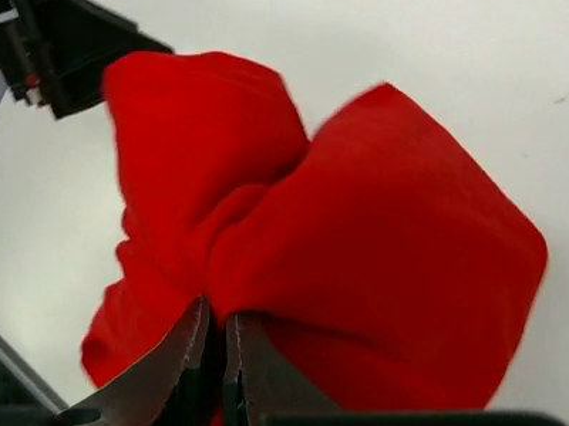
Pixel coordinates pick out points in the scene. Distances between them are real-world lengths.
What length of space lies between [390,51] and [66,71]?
32.4cm

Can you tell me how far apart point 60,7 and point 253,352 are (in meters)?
0.263

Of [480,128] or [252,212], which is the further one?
[480,128]

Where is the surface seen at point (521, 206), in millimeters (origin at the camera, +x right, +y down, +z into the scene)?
(188, -5, 463)

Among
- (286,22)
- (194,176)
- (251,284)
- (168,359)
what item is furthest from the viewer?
(286,22)

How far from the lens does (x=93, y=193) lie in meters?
0.654

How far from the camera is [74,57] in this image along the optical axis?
0.307 metres

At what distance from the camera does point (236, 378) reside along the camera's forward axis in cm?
8.8

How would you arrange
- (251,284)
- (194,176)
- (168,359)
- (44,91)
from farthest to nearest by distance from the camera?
(44,91)
(194,176)
(251,284)
(168,359)

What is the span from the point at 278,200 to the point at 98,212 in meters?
0.537

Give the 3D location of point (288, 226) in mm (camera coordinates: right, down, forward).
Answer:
(1, 4, 149)

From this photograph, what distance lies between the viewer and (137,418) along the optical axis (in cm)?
6.9

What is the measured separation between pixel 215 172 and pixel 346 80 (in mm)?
407

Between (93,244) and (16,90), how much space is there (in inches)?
14.27

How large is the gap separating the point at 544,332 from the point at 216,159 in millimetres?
363

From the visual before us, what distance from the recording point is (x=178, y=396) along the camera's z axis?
8.1 centimetres

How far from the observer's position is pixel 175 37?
64.9 centimetres

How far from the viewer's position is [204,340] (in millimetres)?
108

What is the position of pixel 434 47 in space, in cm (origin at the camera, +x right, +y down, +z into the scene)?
(13.3, -14.8, 51.7)

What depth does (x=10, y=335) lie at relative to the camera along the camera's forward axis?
67.2cm

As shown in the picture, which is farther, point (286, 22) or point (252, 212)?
point (286, 22)

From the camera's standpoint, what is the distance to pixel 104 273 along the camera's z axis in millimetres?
625

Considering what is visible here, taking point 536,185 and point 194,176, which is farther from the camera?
point 536,185
